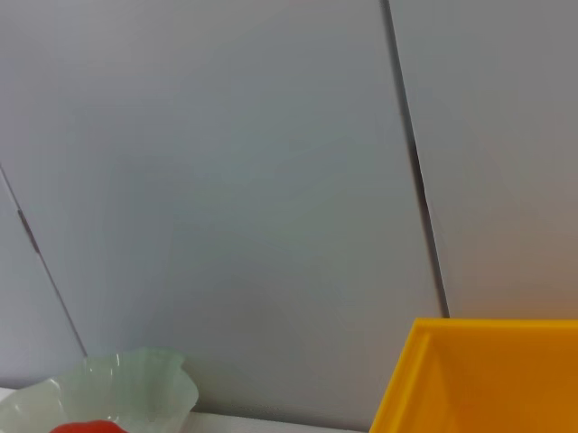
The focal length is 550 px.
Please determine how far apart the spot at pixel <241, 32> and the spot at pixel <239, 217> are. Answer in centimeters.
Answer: Best guess: 13.6 cm.
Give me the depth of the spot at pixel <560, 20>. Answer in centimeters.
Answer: Its depth is about 27.2 cm.
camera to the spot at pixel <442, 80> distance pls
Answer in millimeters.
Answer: It's about 310 mm away.
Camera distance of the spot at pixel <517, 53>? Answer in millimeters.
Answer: Maybe 288 mm.
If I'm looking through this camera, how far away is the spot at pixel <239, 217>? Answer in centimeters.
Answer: 41.9 cm, roughly.
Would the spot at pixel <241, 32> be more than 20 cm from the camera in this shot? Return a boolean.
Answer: True
